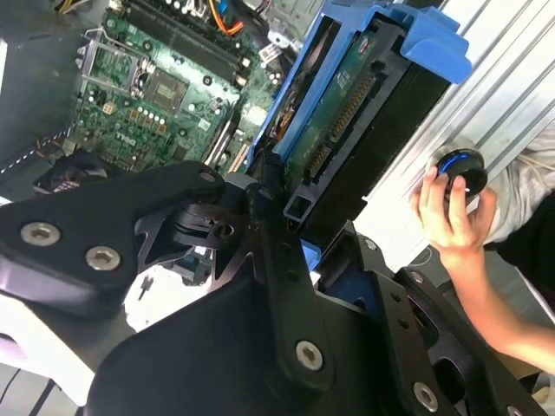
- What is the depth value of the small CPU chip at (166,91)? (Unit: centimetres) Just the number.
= 41.2
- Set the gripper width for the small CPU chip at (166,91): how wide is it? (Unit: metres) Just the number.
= 0.042
